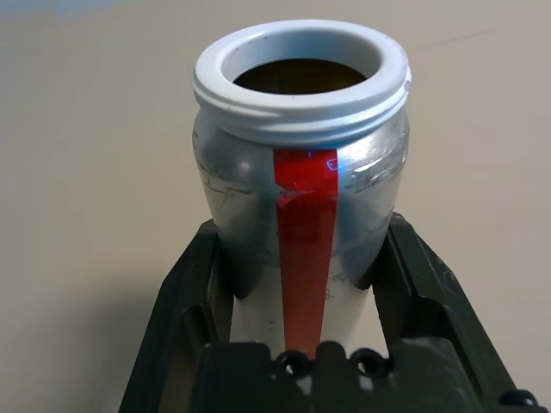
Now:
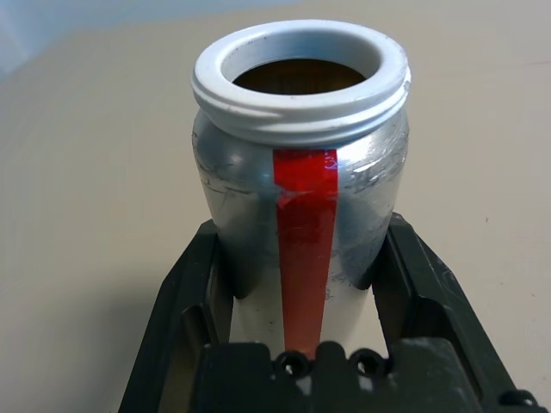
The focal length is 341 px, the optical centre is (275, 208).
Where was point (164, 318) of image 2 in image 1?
on the gripper
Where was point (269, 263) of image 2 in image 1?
on the gripper
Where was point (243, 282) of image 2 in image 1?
on the gripper
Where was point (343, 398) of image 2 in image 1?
on the gripper
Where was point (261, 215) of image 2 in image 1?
on the gripper
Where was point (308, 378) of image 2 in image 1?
on the gripper
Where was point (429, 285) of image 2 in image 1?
on the gripper
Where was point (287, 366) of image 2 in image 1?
on the gripper
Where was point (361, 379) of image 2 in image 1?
on the gripper
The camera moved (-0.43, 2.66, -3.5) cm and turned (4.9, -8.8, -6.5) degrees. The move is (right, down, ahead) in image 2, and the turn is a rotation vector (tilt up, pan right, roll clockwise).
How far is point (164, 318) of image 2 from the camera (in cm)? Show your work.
Match in image 1: it moves with the camera, so can't triangulate
Depth ≈ 7.5 cm
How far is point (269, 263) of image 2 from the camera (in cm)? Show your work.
Match in image 1: it moves with the camera, so can't triangulate
Depth ≈ 8.3 cm
